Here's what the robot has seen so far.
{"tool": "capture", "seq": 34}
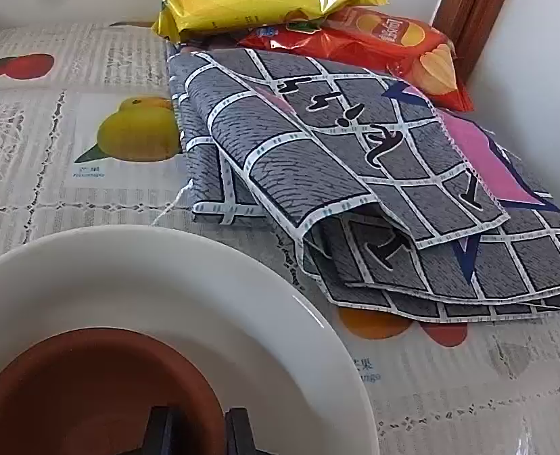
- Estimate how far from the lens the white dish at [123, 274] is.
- roughly 11.6 cm
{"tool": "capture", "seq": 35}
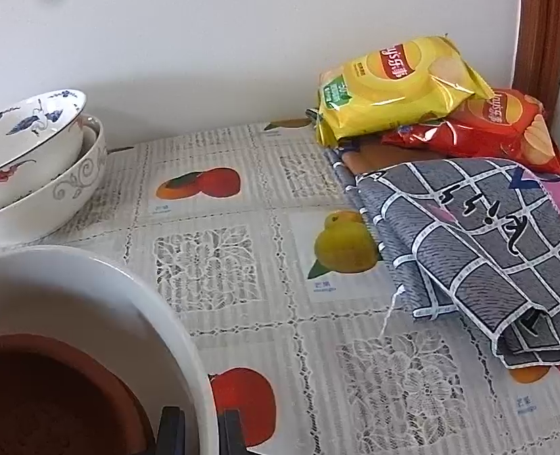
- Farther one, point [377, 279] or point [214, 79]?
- point [214, 79]
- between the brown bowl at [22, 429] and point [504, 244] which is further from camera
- point [504, 244]
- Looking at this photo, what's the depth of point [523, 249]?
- roughly 29.6 cm
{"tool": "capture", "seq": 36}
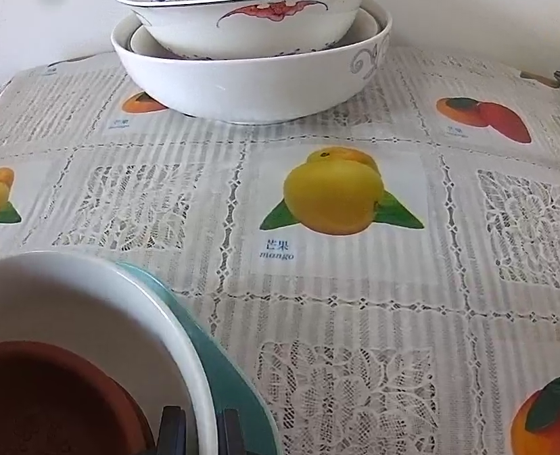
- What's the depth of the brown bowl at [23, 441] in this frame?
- roughly 9.5 cm
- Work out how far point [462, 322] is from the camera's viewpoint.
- roughly 18.5 cm
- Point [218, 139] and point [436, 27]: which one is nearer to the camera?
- point [218, 139]
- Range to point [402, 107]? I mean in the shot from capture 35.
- roughly 38.7 cm
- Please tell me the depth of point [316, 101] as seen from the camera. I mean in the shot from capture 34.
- roughly 24.9 cm
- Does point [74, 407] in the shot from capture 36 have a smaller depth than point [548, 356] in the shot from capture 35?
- yep
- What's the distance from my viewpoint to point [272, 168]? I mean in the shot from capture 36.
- roughly 24.4 cm
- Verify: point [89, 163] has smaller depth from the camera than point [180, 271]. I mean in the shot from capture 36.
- nope
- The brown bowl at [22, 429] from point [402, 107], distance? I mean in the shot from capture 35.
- roughly 39.4 cm
